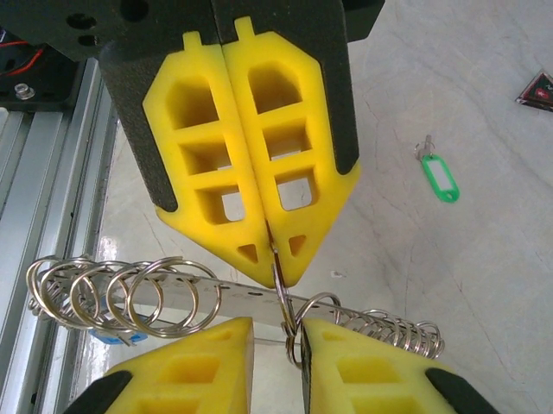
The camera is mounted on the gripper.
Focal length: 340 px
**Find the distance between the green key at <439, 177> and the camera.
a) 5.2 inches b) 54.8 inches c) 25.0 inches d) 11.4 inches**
d)

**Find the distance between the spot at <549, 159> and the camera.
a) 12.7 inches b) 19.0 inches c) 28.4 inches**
a)

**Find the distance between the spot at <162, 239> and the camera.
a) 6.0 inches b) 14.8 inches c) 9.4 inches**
c)

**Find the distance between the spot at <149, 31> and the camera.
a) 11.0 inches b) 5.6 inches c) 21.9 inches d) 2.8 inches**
d)

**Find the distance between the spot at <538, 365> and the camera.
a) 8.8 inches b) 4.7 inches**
a)

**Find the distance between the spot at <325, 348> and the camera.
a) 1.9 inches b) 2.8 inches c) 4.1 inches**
b)

